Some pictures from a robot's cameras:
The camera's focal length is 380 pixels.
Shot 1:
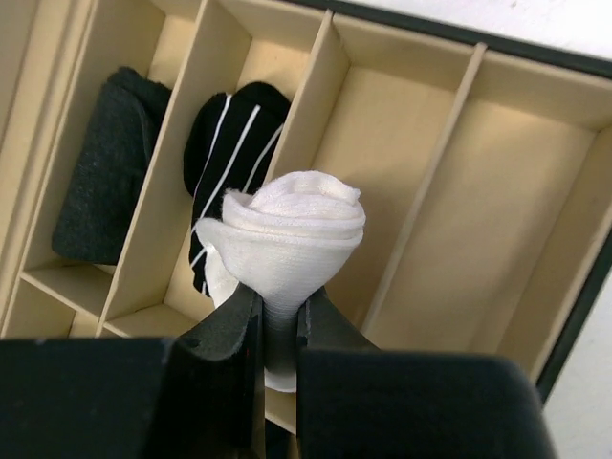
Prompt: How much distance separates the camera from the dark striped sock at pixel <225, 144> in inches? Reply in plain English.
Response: 6.6 inches, roughly.

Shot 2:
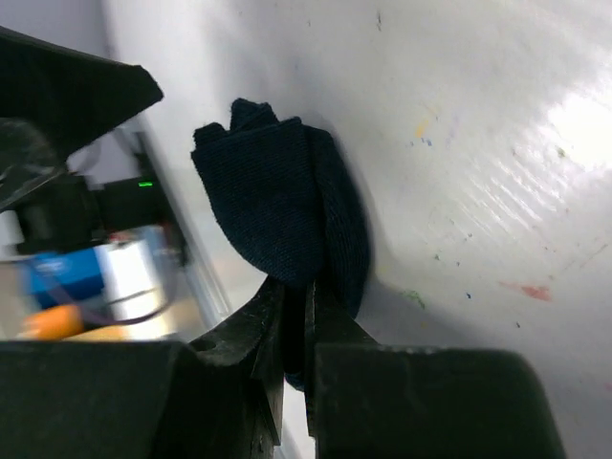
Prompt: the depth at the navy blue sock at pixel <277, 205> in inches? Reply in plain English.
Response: The camera is 4.9 inches from the navy blue sock at pixel <277, 205>.

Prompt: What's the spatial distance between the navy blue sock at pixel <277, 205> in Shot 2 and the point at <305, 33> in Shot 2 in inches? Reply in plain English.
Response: Approximately 2.4 inches.

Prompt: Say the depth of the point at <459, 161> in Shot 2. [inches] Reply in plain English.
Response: 3.5 inches, roughly.

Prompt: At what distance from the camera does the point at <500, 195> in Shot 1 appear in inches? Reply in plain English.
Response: It's about 6.7 inches away.

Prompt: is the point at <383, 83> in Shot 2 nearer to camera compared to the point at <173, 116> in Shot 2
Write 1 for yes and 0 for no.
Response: 1

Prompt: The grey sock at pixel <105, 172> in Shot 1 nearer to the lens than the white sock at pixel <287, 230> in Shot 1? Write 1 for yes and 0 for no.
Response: 0

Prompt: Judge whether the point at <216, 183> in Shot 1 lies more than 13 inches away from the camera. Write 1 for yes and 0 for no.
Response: 0

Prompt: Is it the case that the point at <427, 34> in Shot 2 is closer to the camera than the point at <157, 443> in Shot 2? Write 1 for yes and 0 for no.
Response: 0

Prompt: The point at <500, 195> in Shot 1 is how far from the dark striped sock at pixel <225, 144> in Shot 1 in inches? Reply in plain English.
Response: I get 5.0 inches.

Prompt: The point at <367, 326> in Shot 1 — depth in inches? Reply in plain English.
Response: Around 5.8 inches.

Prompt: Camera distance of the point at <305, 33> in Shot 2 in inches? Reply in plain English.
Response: Roughly 5.1 inches from the viewpoint.

